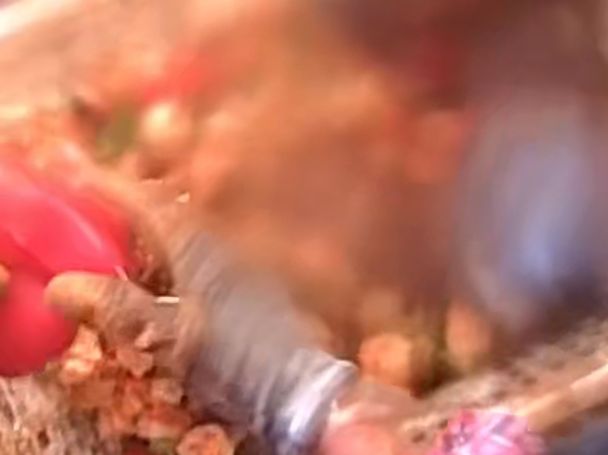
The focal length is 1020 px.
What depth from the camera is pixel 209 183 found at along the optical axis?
692 millimetres

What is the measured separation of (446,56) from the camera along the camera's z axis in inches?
31.11

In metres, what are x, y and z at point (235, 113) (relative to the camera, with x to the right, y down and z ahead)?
(-0.045, -0.079, 0.696)

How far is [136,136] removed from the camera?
69.4 centimetres

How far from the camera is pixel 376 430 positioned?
43.2 cm

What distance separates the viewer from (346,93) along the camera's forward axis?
0.701 m

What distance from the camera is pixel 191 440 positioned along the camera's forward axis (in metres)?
0.721

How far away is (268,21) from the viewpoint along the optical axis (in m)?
0.682

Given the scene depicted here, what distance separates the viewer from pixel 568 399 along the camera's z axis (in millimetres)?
569

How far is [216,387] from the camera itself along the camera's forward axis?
1.393 feet
